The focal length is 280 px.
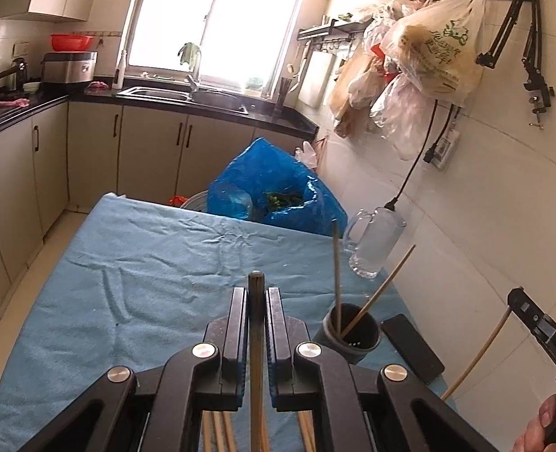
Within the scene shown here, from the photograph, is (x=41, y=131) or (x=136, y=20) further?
(x=136, y=20)

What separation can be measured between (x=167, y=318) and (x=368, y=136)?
0.964 metres

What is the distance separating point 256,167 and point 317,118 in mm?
843

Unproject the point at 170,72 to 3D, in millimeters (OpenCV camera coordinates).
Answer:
(-769, -1137, 1693)

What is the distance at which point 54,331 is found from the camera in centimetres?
25.8

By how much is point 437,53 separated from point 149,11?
1.956 metres

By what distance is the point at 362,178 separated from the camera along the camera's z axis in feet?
3.366

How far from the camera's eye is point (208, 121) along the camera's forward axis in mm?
1360

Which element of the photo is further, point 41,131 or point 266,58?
point 266,58

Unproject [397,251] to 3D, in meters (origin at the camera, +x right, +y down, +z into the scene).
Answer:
(0.367, 0.078, 0.790)

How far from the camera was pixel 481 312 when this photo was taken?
47.1 centimetres

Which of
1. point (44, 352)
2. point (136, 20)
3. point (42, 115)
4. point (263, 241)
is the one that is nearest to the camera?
point (44, 352)

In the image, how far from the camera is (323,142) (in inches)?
54.66

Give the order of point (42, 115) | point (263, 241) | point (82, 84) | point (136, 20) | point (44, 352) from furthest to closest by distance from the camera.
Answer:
point (136, 20) → point (82, 84) → point (42, 115) → point (263, 241) → point (44, 352)

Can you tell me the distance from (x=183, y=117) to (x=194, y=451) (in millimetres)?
1491

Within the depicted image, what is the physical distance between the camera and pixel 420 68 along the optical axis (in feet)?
1.709

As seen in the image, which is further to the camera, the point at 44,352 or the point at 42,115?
the point at 42,115

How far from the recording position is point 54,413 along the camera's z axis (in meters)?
0.174

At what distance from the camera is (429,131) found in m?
0.681

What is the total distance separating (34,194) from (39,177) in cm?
9.0

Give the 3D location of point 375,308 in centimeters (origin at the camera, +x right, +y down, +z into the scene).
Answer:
(20.5, 17.1, 53.5)

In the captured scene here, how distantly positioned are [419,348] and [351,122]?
0.927 m

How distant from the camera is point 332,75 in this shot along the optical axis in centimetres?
135.4
